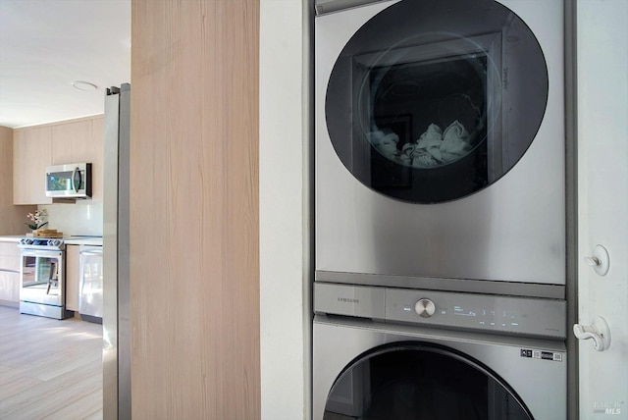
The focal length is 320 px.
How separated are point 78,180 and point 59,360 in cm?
238

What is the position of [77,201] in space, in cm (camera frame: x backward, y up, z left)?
(-466, 12, 348)

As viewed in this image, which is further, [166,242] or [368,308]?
[166,242]

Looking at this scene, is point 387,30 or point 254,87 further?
point 254,87

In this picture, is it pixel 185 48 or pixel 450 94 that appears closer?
pixel 450 94

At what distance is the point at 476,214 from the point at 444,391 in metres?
0.38

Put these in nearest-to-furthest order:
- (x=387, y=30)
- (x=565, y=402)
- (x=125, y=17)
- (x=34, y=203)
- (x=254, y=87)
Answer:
(x=565, y=402) < (x=387, y=30) < (x=254, y=87) < (x=125, y=17) < (x=34, y=203)

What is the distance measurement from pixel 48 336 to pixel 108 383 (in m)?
2.74

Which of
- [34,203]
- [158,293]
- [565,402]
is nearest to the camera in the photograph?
[565,402]

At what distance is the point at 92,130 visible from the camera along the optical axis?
427cm

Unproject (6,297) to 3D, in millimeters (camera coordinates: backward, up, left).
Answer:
(-4398, -1216, 4260)

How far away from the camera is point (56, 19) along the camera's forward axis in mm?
2156

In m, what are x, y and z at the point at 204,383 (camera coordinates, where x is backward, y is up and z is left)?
(-1.01, -0.55, 0.35)

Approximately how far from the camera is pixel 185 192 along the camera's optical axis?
1.05 m

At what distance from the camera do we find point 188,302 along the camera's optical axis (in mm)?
1046

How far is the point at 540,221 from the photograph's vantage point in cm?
63

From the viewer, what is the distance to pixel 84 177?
4160 mm

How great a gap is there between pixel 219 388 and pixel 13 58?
3.43 m

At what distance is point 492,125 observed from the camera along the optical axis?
0.67 meters

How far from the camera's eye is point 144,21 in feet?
3.73

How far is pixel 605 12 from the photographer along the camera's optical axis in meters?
0.50

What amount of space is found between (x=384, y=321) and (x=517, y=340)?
0.27 m

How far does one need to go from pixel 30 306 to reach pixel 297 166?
16.7 ft
